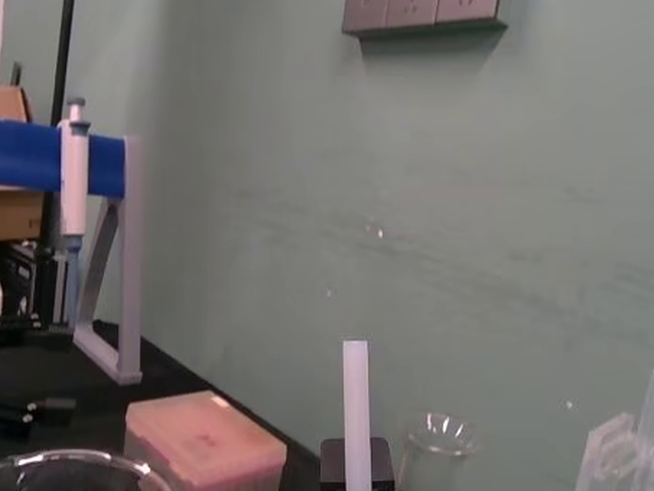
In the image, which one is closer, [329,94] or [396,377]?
[396,377]

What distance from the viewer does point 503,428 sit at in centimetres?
70.7

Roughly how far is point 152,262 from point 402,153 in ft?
2.51

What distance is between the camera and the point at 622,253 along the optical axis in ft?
2.02

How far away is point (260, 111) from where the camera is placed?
3.520ft

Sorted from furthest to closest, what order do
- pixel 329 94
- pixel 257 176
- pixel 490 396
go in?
pixel 257 176 > pixel 329 94 > pixel 490 396

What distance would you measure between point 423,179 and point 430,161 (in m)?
0.03

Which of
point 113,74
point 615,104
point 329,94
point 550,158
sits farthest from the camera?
point 113,74

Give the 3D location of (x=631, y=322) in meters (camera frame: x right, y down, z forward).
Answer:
(0.324, 0.082, 0.605)

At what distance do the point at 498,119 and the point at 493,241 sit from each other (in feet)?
0.51

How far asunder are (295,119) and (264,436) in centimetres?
66.0

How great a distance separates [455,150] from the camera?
0.77m

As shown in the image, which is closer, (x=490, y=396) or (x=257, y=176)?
(x=490, y=396)

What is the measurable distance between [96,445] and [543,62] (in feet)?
2.10

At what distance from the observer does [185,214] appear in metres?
1.26

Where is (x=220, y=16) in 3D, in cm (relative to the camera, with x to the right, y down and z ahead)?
(-22.2, -47.6, 117.9)

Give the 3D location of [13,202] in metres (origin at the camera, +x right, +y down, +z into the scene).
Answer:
(-0.943, -0.128, 1.692)

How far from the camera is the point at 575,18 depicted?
65.7 cm

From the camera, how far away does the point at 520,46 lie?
704 mm

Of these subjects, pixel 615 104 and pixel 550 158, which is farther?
pixel 550 158

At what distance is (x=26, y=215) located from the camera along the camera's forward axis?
5.657 ft

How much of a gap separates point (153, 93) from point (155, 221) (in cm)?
31.5

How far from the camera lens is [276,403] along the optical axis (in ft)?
3.35
